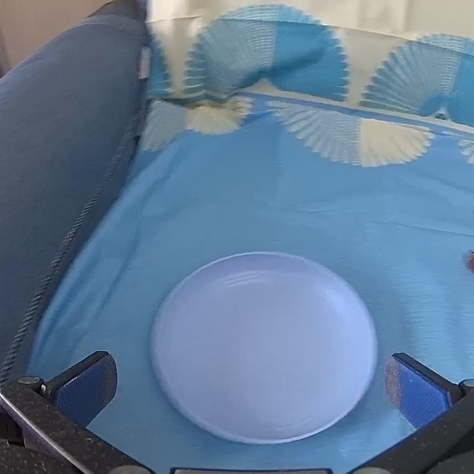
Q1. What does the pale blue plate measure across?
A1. Around 19.7 cm.

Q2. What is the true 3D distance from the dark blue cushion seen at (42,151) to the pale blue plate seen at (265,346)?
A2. Around 29.1 cm.

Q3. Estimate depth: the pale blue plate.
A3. Around 36.9 cm.

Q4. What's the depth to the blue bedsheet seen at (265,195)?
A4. Around 50.5 cm.

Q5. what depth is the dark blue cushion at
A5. Around 36.9 cm.

